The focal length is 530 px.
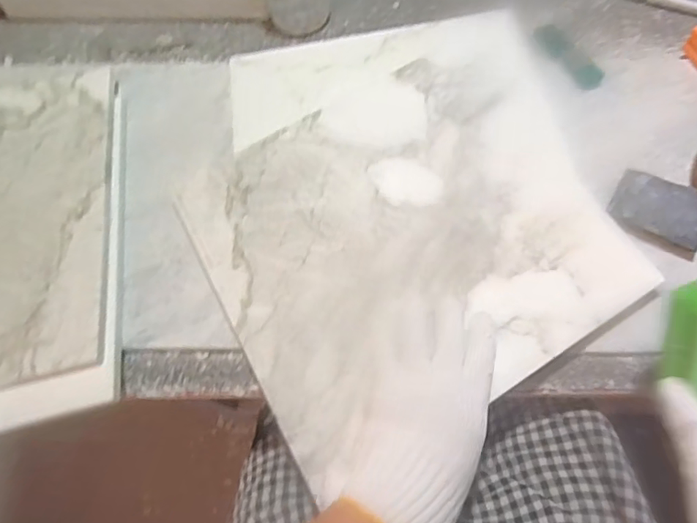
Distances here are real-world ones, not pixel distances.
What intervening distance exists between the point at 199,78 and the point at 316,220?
234mm

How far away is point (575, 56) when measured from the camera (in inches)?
19.54

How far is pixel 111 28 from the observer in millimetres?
624

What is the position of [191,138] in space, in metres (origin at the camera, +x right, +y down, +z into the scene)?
(-0.144, -0.120, 0.533)

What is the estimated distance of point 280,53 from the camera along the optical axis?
0.550 metres

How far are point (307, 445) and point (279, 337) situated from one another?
0.268 feet

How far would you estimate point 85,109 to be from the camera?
1.805 ft

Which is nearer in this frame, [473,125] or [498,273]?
[498,273]

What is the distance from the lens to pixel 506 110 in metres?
0.469

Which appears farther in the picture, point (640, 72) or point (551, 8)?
point (551, 8)

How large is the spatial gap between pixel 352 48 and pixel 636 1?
12.68 inches

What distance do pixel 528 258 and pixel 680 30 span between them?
340 millimetres

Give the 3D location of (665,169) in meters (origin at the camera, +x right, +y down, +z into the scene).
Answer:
(0.284, -0.082, 0.432)

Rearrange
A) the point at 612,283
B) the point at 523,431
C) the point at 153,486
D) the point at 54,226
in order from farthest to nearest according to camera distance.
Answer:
the point at 153,486 > the point at 54,226 > the point at 523,431 > the point at 612,283

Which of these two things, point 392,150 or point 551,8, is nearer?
point 392,150

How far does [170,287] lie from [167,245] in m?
0.039

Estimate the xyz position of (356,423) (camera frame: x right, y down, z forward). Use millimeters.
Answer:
(9, 112, 390)

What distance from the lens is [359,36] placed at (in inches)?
22.07

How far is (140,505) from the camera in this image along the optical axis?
3.937ft

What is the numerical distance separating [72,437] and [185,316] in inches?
35.20

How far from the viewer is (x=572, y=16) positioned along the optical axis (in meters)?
0.535

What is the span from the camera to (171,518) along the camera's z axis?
119.8 centimetres

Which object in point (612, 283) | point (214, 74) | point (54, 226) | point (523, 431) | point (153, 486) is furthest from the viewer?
point (153, 486)
